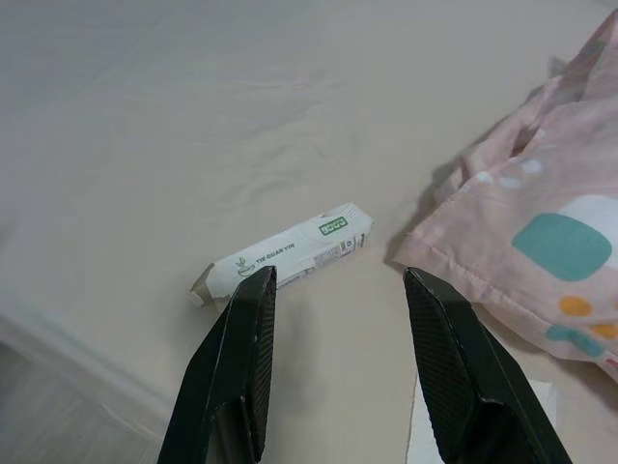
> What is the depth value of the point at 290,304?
0.336 m
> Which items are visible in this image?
A white box, patterned pink fabric, a flat white item and black gripper fingers.
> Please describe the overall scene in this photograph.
The two black fingers of a gripper extend over a pale, slightly wrinkled surface on which a slender white box with green print is lying. Pink fabric with colourful rounded shapes occupies the right side, and a flat white item is partly visible beneath it. A greyish area appears beyond the edge of the surface at the lower left.
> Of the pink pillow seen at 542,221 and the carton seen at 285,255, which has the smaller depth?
The pink pillow
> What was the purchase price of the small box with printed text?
The price of the box cannot be determined from this photo.
